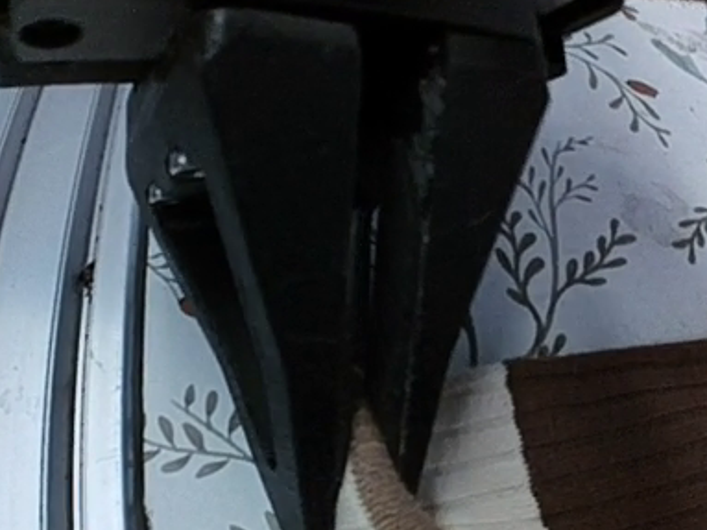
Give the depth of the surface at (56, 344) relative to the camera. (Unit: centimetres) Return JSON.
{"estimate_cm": 13.2}

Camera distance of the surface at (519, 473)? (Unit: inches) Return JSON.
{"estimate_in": 4.3}

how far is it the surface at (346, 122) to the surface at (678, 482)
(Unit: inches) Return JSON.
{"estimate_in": 3.7}

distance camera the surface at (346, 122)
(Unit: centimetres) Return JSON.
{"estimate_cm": 7.2}

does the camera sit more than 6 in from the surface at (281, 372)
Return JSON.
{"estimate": false}

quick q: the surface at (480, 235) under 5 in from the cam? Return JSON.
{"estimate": true}

